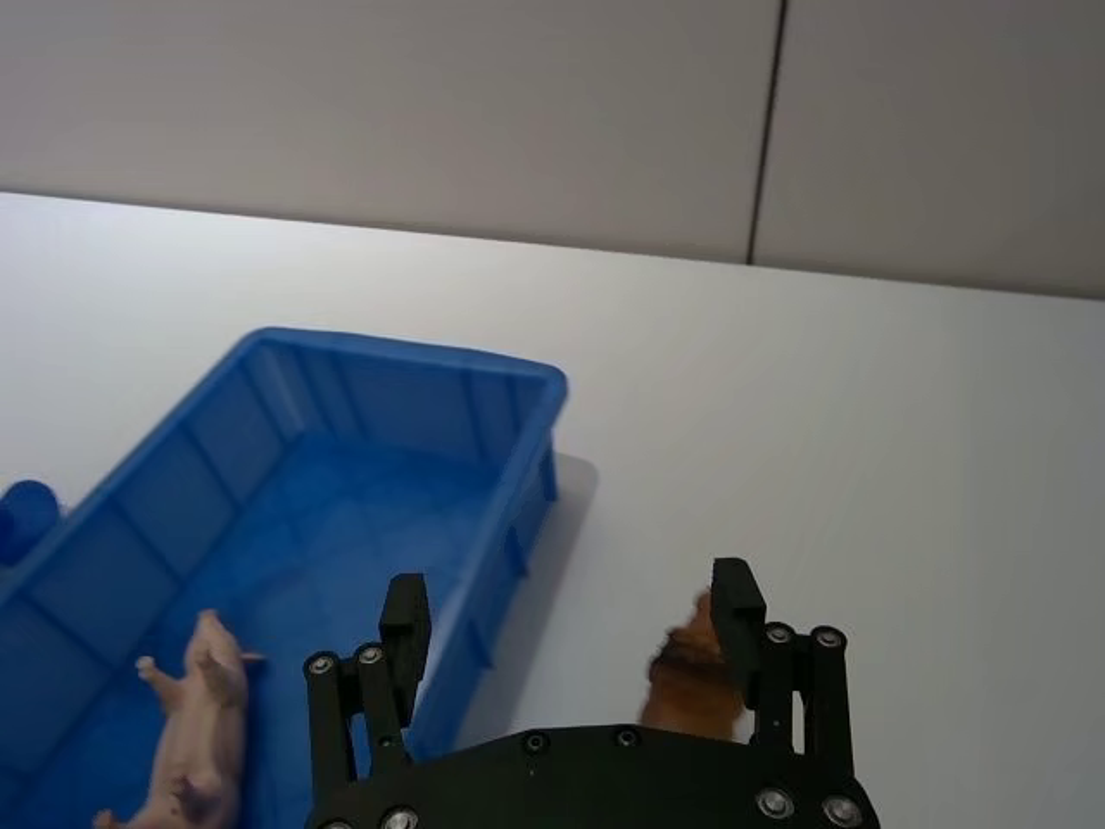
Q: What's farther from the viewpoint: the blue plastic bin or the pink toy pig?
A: the blue plastic bin
